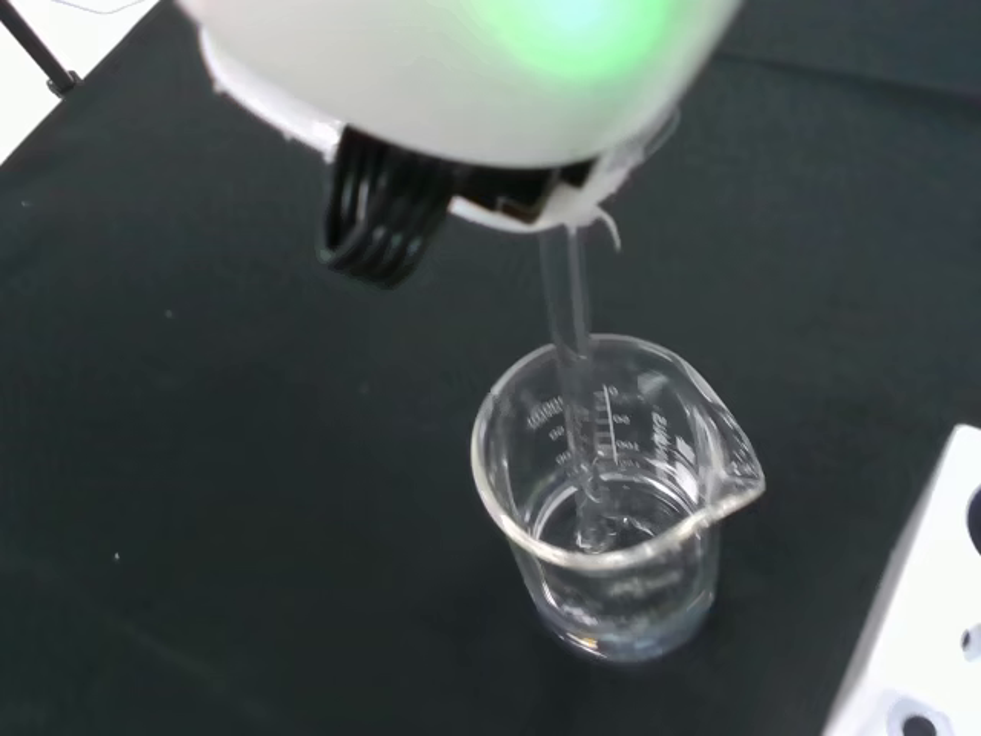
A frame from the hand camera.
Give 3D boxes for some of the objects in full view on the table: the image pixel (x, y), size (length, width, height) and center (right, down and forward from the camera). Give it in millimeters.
- clear glass beaker: [670, 462]; [66, 66, 98]; [37, 45, 284] mm

